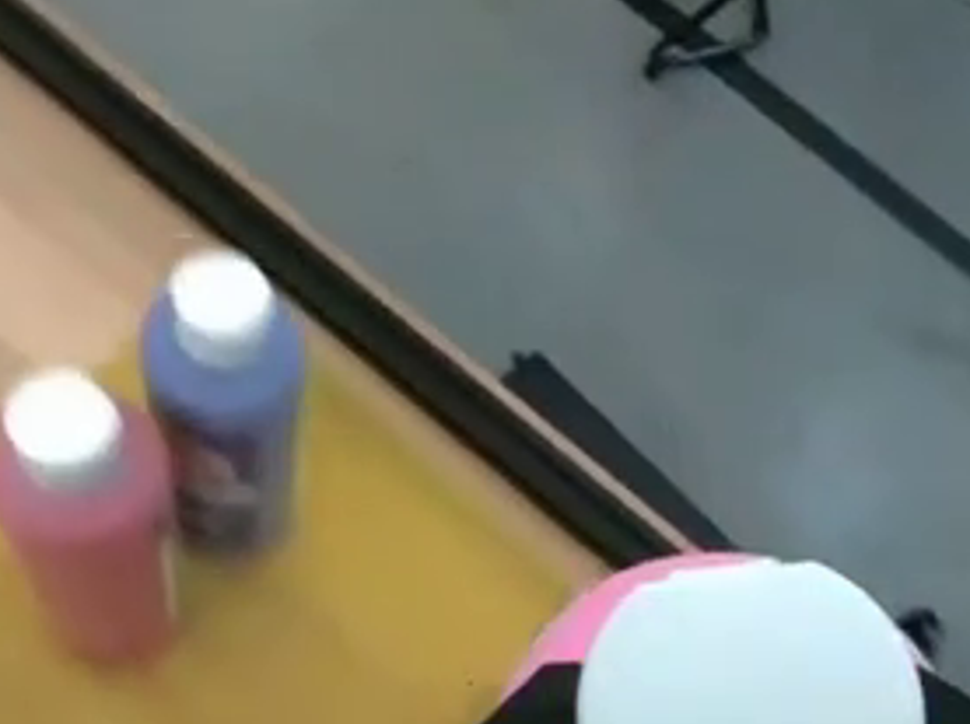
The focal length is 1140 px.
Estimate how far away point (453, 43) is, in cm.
170.5
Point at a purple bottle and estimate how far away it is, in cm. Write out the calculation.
Location: (225, 351)
Edge pixels: (159, 415), (300, 387)
Size in the image = sqrt((300 - 159)^2 + (415 - 387)^2) = 144 px
Real size ≈ 4.3 cm
Depth = focal length * real size / size in the image = 1140 * 4.3 / 144 = 34.0 cm
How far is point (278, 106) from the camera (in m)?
1.57
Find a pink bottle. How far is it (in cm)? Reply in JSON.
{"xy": [75, 473], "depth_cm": 30.3}
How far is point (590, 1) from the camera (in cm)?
182.1
